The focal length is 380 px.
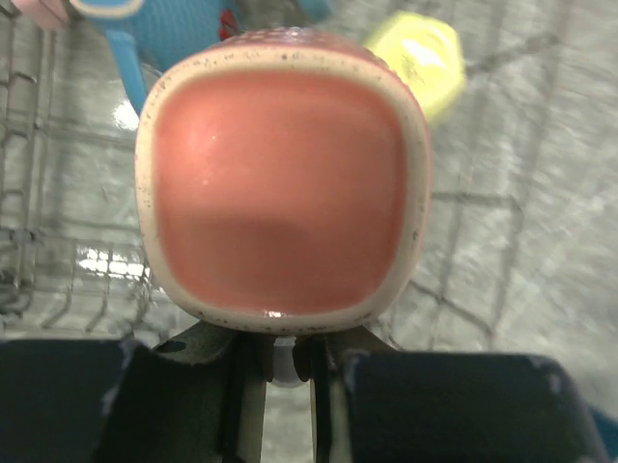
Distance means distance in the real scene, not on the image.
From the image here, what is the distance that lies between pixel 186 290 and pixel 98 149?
31.7 centimetres

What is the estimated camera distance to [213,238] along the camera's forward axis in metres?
0.079

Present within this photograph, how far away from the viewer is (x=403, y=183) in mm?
75

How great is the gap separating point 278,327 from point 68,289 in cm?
34.6

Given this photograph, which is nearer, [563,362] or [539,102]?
[539,102]

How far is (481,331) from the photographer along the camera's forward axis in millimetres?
453

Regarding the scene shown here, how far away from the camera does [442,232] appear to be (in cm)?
42.3

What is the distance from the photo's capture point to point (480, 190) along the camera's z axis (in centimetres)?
42.6

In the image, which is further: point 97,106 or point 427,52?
point 97,106

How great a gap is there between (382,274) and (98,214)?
340mm

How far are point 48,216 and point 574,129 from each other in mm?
568

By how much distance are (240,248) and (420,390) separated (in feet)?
0.172

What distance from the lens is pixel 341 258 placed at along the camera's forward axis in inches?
3.01

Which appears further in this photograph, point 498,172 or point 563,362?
point 563,362

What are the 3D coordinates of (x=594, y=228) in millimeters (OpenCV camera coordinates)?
(359, -7, 468)

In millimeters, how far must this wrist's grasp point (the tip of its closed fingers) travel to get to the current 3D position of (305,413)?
325

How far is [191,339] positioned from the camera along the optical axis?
81 mm

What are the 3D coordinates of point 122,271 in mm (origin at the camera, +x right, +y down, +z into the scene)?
(-176, 36, 356)

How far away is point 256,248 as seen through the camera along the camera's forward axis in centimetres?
7.8

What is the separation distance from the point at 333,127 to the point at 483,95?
40.7 centimetres

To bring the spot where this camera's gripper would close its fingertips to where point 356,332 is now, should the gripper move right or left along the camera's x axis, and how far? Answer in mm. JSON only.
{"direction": "right", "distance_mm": 17}

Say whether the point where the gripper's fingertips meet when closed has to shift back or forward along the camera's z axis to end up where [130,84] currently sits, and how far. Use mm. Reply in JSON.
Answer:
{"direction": "forward", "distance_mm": 85}

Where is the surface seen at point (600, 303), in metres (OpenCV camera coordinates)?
(0.381, 0.091, 0.487)

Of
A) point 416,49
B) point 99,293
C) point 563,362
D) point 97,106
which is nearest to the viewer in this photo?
point 416,49

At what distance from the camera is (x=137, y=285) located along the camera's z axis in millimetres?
361

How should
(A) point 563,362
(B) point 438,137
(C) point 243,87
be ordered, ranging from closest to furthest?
1. (C) point 243,87
2. (B) point 438,137
3. (A) point 563,362

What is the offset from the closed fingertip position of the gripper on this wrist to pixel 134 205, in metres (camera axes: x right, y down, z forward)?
(-0.156, -0.044, 0.202)
